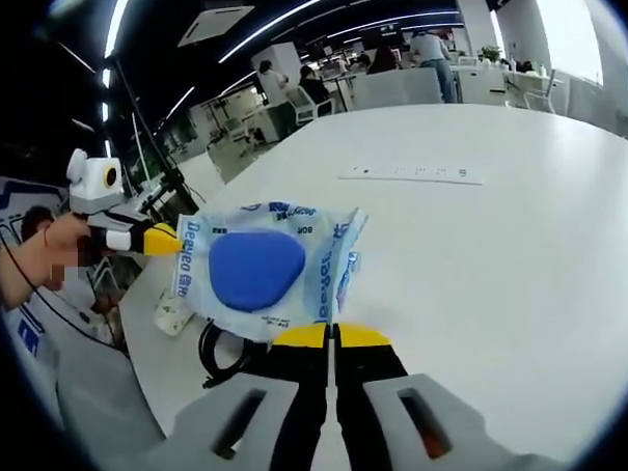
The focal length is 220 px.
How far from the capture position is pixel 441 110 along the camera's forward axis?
1.951 ft

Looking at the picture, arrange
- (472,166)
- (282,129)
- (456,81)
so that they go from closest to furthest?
(472,166), (456,81), (282,129)

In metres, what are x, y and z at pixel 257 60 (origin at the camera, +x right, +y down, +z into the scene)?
(-1.480, -4.306, 4.037)

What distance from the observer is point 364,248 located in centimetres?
28.7

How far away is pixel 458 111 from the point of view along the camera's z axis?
545 mm

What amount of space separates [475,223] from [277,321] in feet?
0.883

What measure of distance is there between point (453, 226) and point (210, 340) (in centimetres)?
36.3

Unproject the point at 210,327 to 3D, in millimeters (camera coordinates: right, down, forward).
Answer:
(-144, 128, 260)

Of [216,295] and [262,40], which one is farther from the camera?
[262,40]

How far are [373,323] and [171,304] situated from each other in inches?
10.95

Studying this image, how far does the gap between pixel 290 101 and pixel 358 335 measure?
128.45 inches

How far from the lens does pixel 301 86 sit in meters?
2.378

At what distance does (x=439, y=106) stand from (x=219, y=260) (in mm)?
892

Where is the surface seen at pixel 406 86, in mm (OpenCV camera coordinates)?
(425, -696, 785)

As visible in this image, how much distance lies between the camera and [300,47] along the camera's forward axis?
13.347 ft

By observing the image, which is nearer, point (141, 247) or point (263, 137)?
point (141, 247)

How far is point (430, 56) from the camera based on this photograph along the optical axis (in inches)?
56.82

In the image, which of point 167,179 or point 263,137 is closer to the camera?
point 167,179

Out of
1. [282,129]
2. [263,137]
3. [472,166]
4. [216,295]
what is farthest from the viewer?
[263,137]

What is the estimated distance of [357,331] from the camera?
0.095m

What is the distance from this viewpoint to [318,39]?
2.299 m

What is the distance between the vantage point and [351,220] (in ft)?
0.547

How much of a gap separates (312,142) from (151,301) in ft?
2.249
